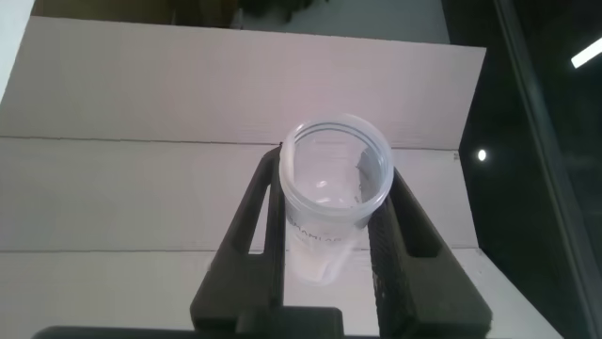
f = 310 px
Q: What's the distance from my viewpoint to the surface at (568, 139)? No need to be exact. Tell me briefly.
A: That's 230 centimeters.
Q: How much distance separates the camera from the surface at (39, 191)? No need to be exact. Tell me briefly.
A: Approximately 102 centimeters.
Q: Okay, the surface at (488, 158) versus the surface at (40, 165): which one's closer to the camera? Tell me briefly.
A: Looks like the surface at (40, 165).
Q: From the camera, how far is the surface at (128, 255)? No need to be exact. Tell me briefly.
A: Approximately 97 centimeters.
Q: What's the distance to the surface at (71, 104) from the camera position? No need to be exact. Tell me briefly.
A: The camera is 106 centimeters from the surface at (71, 104).
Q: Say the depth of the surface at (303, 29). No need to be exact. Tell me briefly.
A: Close to 340 centimeters.
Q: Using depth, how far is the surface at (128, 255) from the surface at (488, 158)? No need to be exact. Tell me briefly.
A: I'd say 302 centimeters.
